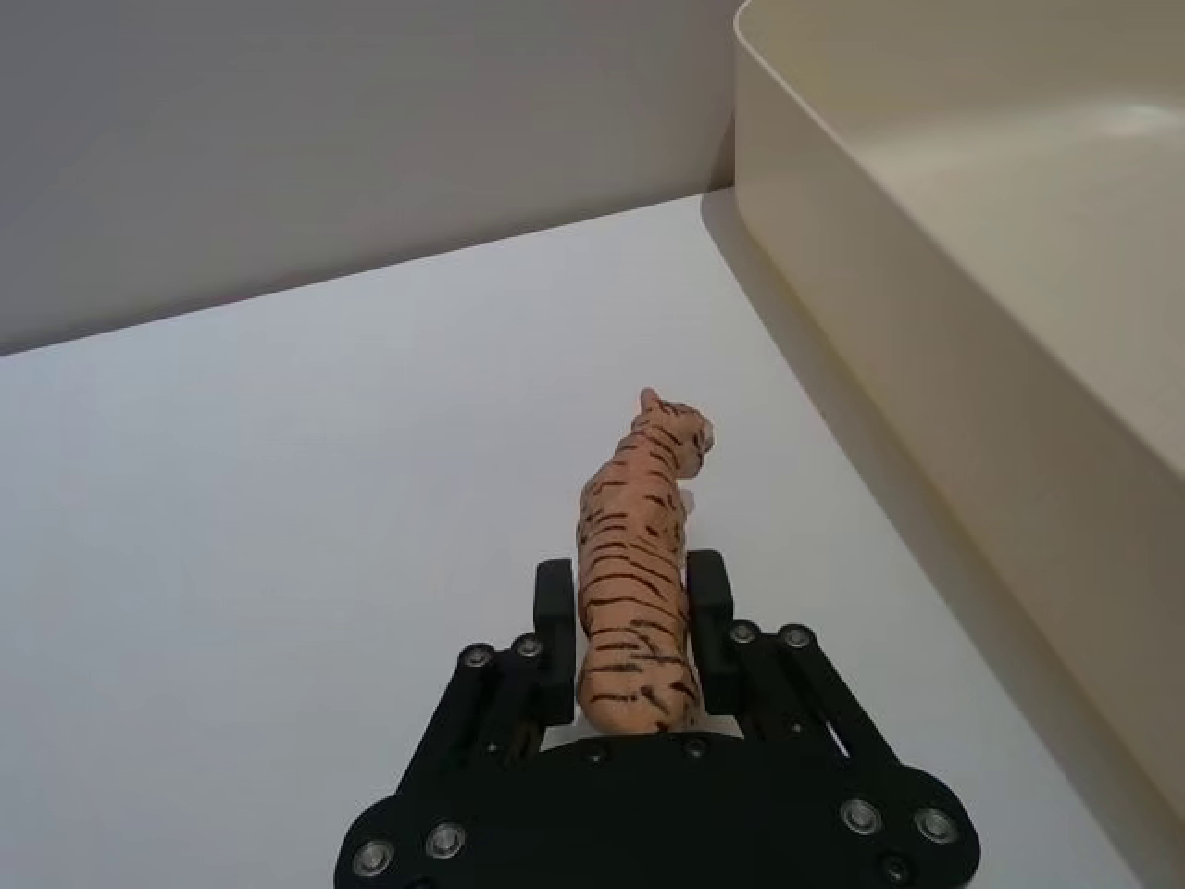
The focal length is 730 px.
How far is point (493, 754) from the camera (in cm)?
12.0
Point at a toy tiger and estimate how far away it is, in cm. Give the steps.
Location: (643, 499)
Edges: (579, 559), (684, 564)
Size in pixels = √((684 − 579)² + (564 − 559)²) = 105 px
Physical size ≈ 2.3 cm
Depth = focal length × physical size / size in pixels = 730 × 2.3 / 105 = 16.0 cm
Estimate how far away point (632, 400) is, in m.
0.241
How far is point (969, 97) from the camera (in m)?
0.305
